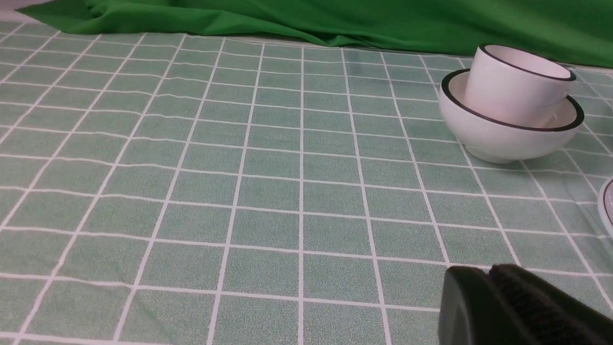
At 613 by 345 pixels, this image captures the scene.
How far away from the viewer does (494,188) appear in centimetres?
39.9

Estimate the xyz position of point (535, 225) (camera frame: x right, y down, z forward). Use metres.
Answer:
(0.166, 0.039, 0.365)

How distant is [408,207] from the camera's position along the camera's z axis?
1.201 feet

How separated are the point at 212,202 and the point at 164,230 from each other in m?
0.041

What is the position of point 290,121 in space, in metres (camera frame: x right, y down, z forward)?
(-0.015, -0.047, 0.451)

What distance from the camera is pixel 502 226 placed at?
1.180ft

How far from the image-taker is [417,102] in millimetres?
511

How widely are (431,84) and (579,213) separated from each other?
0.727 ft

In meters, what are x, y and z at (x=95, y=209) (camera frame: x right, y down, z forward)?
(-0.140, 0.025, 0.325)

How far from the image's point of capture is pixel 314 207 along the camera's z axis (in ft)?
1.161

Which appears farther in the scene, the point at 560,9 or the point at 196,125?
the point at 560,9

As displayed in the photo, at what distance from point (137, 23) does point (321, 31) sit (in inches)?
8.64

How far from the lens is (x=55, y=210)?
1.050ft

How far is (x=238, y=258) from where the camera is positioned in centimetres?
30.4

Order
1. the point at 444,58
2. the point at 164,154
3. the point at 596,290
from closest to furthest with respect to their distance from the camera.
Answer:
the point at 596,290
the point at 164,154
the point at 444,58

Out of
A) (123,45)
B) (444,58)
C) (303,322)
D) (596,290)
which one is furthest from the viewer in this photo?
(444,58)

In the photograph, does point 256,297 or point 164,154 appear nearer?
point 256,297

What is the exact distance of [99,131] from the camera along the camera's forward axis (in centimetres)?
40.3

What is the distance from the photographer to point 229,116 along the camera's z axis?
0.447m

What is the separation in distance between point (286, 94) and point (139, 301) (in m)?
0.281

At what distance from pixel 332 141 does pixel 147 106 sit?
170 millimetres

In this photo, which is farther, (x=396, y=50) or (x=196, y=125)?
(x=396, y=50)

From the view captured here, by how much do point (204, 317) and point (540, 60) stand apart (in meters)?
0.347
